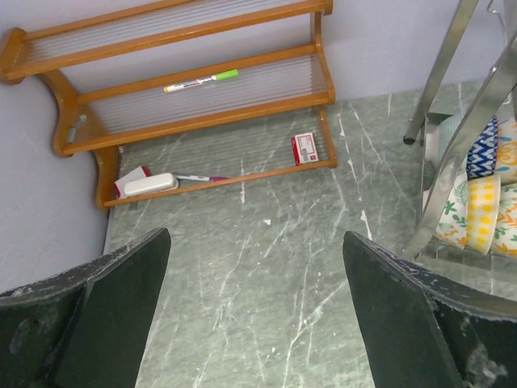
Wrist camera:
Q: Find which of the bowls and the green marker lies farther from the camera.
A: green marker
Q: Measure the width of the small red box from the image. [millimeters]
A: 45
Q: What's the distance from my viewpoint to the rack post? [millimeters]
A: 341
